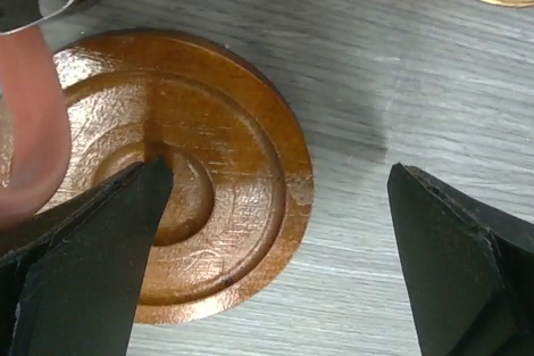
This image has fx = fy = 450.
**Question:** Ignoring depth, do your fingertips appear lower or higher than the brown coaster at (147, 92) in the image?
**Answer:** lower

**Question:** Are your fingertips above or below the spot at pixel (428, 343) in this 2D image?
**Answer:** above

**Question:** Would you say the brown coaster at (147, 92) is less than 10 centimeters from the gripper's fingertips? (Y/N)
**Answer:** Y

